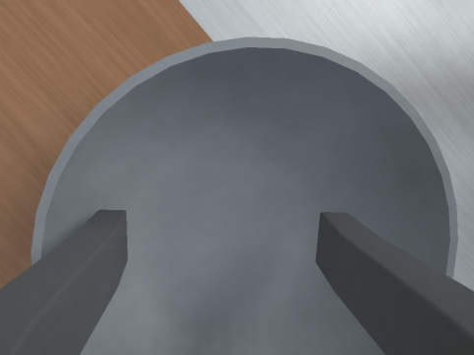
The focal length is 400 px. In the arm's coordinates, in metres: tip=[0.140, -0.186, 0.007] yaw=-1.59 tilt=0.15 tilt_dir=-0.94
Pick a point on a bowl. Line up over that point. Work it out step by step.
Bowl: pixel (246, 196)
Where the gripper would land: (213, 222)
Offset right in the image ≈ 0.014 m
Offset up in the image ≈ 0.010 m
Image right, in the arm's axes = (cos(yaw), sin(yaw)) = (cos(-1.59), sin(-1.59)) = (-0.019, -1.000)
Image up, in the arm's axes = (-sin(yaw), cos(yaw)) = (1.000, -0.019)
Move = offset right × image right + offset up × image up = 0.014 × (-0.019, -1.000) + 0.010 × (1.000, -0.019) = (0.010, -0.014) m
New position = tip + move = (0.140, -0.186) + (0.010, -0.014) = (0.150, -0.200) m
Length of the move = √(0.010² + (-0.014)²) = 0.017 m
Lined up already (within 0.02 m)? 0.017 < 0.02, so yes
